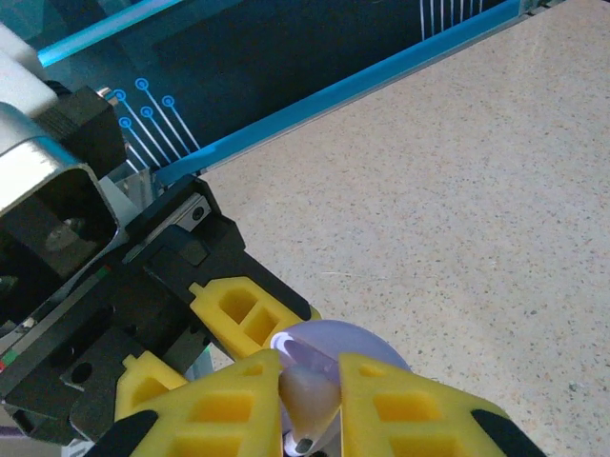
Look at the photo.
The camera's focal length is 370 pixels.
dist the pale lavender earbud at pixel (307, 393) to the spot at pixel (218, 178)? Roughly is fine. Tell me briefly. The distance is about 20 in.
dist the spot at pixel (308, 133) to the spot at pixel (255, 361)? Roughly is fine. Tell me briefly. The distance is about 20 in.
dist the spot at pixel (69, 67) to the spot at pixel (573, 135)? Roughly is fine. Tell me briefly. The distance is about 25 in.
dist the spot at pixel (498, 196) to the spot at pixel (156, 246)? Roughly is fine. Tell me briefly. The distance is about 15 in.
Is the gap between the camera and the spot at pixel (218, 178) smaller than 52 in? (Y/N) Y
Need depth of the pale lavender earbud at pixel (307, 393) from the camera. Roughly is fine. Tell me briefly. It's 4 in away.
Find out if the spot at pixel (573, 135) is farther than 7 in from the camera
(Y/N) Y
